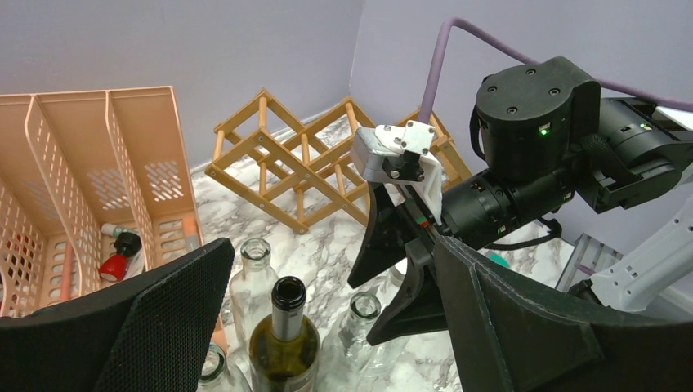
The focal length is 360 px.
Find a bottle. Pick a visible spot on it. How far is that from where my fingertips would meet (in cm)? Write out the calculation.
Where the fingertips would meet: pixel (332, 245), depth ~ 14.9 cm
Bottle: pixel (284, 338), depth ~ 32.8 cm
Ahead = object depth - fingertip depth = 32.8 - 14.9 = 17.9 cm
Right of the fingertips ~ -5.3 cm
Down from the fingertips ~ 11.0 cm
Distance = sqrt(ahead**2 + right**2 + down**2) = sqrt(17.9**2 + (-5.3)**2 + 11.0**2) = 21.7 cm
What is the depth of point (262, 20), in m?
0.724
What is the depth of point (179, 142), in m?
0.575
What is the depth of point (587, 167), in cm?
25.9
